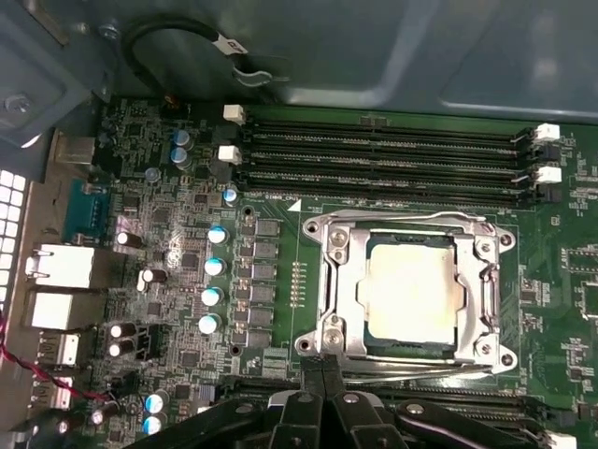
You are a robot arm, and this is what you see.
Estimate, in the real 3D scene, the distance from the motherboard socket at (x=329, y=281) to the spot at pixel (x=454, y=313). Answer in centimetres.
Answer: approx 5.9 cm
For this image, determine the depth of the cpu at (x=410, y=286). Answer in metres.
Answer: Maybe 0.169 m.
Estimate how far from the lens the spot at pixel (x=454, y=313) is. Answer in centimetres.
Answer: 16.8 cm.
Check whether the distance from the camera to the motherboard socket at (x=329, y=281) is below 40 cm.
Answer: Yes.
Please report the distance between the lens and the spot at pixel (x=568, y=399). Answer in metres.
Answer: It's 0.168 m away.
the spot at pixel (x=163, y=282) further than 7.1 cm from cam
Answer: Yes.
